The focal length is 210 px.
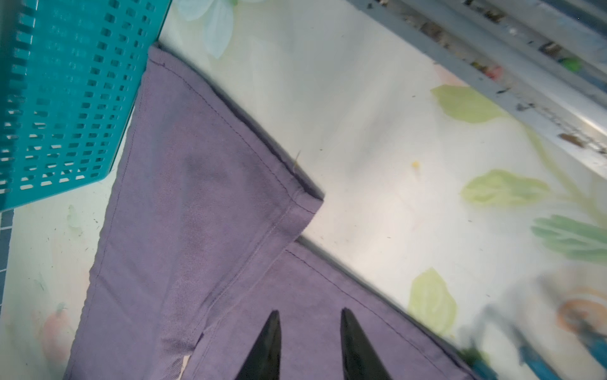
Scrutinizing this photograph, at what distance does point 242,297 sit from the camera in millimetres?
217

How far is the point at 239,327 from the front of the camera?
224mm

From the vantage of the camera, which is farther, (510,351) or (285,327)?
(285,327)

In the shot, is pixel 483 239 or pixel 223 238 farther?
pixel 223 238

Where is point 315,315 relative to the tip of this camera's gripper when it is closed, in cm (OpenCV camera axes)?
(0.8, 4.7, 9.7)

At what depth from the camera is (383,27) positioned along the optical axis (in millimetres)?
144

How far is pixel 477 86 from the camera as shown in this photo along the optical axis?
13.3 cm

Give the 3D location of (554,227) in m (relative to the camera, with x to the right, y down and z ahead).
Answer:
(0.147, 0.016, 0.127)

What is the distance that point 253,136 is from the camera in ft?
0.62

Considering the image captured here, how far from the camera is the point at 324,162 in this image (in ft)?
0.56

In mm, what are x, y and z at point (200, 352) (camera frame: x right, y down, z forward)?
(-128, 171, 253)

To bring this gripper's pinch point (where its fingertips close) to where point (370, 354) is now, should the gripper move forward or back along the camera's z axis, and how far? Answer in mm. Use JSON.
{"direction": "back", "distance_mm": 26}

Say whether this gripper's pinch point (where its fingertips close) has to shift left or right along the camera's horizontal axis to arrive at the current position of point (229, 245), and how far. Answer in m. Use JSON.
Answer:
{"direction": "left", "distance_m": 0.077}

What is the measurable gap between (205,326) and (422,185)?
0.26 meters

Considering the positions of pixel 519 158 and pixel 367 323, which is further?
pixel 367 323

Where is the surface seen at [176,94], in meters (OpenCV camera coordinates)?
(-0.132, -0.096, 0.213)

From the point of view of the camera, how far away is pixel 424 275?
156 millimetres

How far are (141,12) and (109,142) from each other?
0.429ft

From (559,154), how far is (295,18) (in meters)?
0.19

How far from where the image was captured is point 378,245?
16.5cm

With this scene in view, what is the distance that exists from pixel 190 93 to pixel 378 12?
176 mm

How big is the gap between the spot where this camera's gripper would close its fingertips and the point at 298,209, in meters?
0.10

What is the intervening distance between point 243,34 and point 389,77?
127mm

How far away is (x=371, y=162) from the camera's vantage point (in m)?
0.16

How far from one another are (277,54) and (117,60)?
0.15 metres
